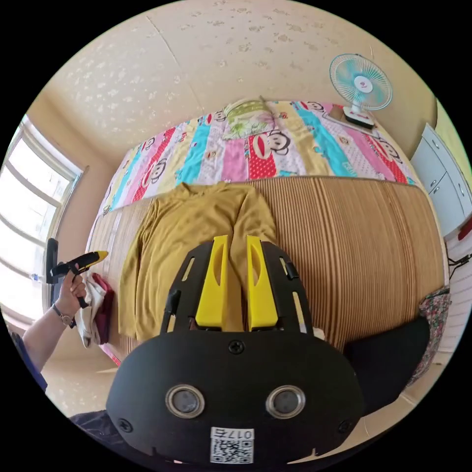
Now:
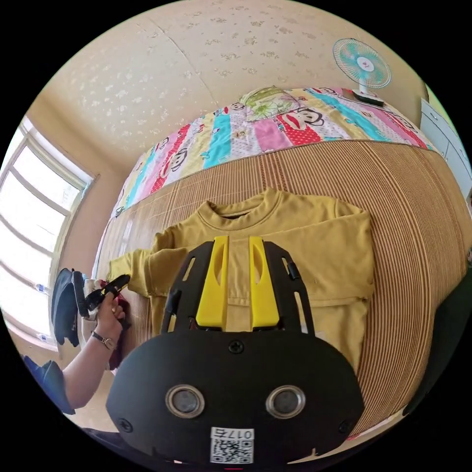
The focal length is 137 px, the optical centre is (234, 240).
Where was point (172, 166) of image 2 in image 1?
[152, 177]
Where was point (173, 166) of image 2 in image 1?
[153, 177]
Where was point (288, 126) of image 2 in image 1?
[253, 153]
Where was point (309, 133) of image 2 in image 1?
[269, 164]
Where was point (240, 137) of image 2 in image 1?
[210, 158]
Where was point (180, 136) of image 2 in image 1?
[164, 141]
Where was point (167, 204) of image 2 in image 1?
[144, 218]
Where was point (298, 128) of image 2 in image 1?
[261, 156]
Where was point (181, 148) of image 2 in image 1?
[162, 158]
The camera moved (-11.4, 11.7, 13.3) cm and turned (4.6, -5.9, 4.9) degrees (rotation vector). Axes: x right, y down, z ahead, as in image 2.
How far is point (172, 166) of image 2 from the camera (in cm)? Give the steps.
In image 1: (152, 177)
Lens distortion: too large to triangulate
Depth ≈ 62.8 cm
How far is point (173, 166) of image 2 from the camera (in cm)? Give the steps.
In image 1: (153, 177)
Lens distortion: too large to triangulate
Depth ≈ 62.8 cm
